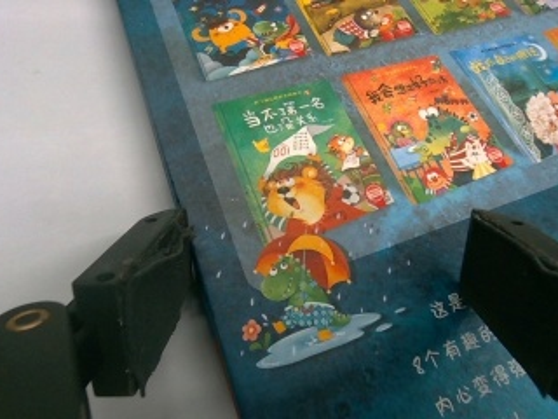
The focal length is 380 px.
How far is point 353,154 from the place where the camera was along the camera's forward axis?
0.105 metres

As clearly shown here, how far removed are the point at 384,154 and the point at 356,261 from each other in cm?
3.3

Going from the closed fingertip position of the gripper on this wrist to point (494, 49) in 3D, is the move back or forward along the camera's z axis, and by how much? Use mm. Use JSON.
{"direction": "forward", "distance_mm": 25}

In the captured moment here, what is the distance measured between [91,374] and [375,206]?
2.85 inches

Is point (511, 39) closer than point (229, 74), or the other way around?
point (229, 74)

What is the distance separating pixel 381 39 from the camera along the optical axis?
0.439 ft

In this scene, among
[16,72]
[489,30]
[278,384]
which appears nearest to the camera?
[278,384]

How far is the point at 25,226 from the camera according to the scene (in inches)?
3.93

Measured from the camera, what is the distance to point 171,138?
104mm

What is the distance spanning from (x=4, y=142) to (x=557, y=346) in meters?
0.141

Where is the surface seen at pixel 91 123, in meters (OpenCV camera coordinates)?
(-0.059, -0.027, 0.120)

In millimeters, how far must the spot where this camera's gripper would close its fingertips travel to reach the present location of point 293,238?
21

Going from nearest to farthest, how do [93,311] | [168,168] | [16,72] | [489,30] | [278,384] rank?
[93,311], [278,384], [168,168], [16,72], [489,30]

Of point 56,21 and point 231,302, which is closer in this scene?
point 231,302

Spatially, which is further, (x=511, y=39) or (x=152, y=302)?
(x=511, y=39)

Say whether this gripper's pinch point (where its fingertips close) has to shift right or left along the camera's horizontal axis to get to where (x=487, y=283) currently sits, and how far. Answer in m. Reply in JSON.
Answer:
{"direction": "right", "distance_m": 0.032}

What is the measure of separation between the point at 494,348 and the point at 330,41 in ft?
0.348

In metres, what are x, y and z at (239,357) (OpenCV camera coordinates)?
(-0.009, 0.032, 0.083)

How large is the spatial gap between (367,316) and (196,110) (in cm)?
7.2

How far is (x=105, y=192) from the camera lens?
110 millimetres

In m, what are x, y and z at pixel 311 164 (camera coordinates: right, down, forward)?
(0.009, -0.012, 0.103)

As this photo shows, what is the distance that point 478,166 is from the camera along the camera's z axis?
107 millimetres

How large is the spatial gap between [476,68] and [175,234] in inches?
4.64

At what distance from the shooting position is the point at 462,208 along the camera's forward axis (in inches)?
3.96

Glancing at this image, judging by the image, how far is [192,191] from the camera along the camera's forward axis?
9.7 centimetres

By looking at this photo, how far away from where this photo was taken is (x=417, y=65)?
128 millimetres

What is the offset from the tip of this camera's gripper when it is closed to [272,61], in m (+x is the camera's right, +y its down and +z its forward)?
(-0.016, -0.054, 0.010)
